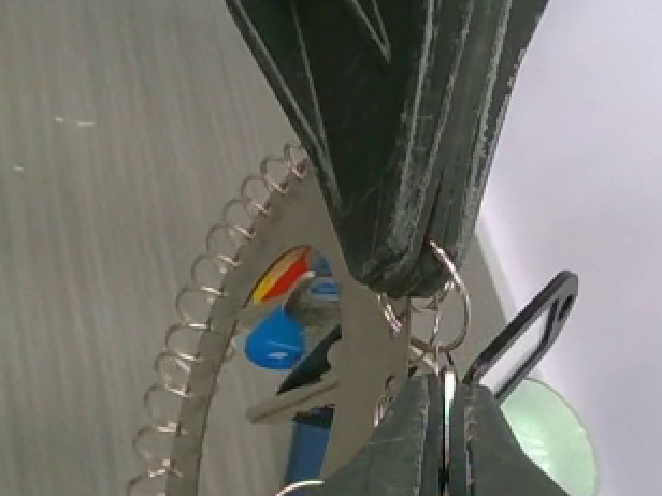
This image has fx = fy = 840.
lens-to-pixel 372,368 distance ... 0.165 meters
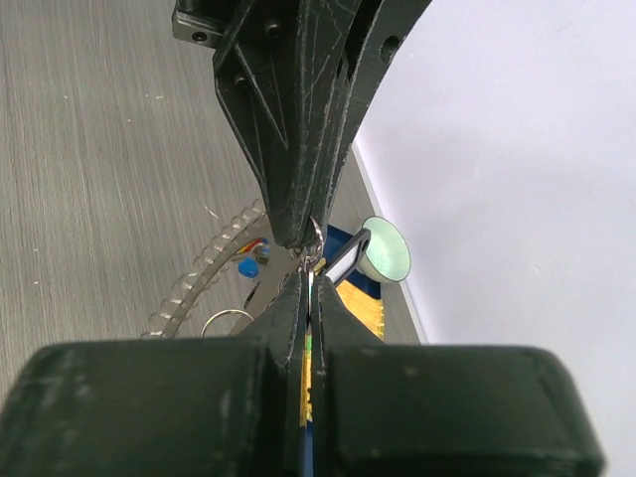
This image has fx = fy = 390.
lens-to-pixel 435,315 distance ... 0.689 meters
